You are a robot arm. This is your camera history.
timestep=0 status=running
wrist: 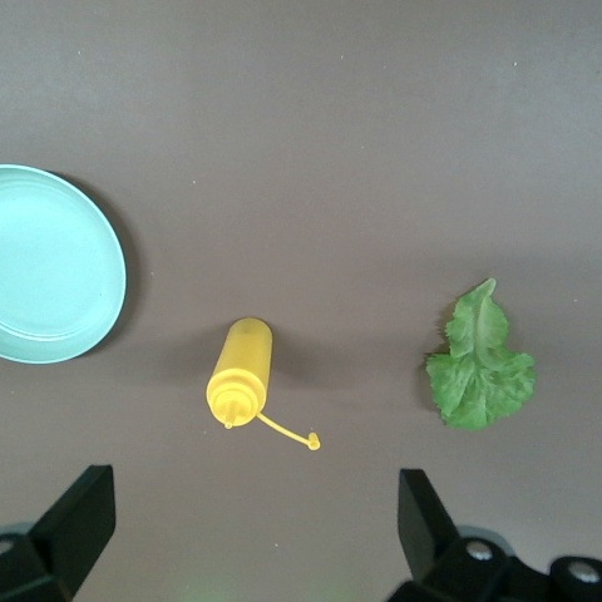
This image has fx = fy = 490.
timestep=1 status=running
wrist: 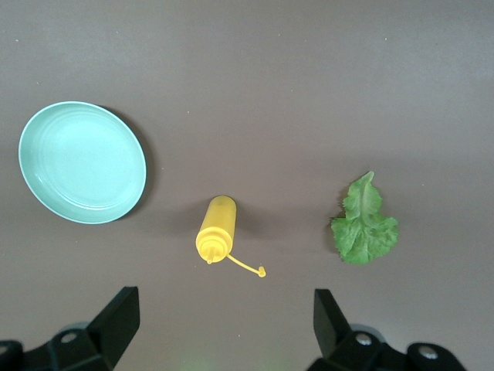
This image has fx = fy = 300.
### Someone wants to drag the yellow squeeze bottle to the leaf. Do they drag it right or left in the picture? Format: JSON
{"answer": "right"}

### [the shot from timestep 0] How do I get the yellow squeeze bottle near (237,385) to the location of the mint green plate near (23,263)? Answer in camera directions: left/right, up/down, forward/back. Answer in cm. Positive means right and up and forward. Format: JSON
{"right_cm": -23.0, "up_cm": 10.3, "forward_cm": 11.3}

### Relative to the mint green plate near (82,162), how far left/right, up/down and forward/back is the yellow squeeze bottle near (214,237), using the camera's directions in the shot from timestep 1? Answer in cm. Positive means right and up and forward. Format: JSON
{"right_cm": 23.0, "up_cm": -10.3, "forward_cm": -11.3}

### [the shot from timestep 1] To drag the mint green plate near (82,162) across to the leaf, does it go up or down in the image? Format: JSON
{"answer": "down"}

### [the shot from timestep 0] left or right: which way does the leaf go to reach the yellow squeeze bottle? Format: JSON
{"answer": "left"}

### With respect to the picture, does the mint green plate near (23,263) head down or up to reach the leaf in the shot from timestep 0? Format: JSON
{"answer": "down"}

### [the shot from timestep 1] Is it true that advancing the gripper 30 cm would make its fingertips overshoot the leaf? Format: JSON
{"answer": false}

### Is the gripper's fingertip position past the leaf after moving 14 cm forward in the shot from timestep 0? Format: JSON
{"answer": false}

